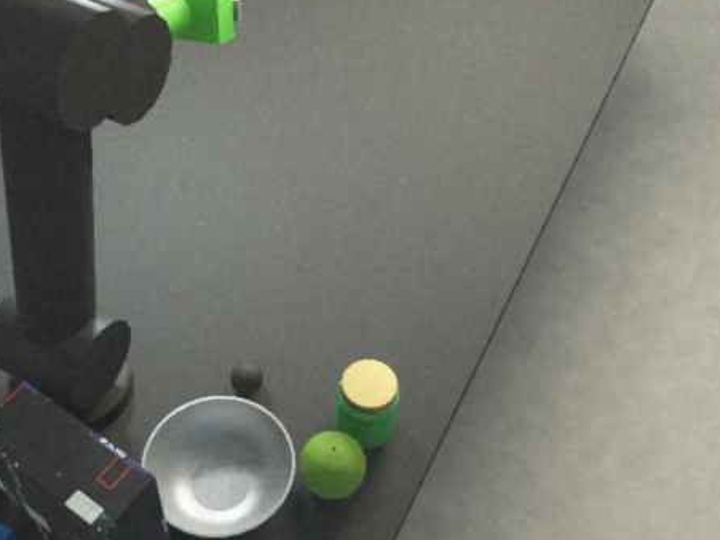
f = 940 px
Query: What depth would a depth sensor at the camera report for the point at (353, 459)? [cm]
Result: 101.4 cm
Query: the depth at the bowl at (221, 465)? [cm]
Result: 106.0 cm
Query: Work out how far the point at (219, 424) is from the camera's viewpoint. [cm]
Result: 107.2 cm
Query: what is distance of the box at (79, 494) to the camera
[cm]
Result: 81.0 cm
Query: whats closer to the camera the jar at (367, 403) or the point at (324, 305)
Result: The jar at (367, 403)
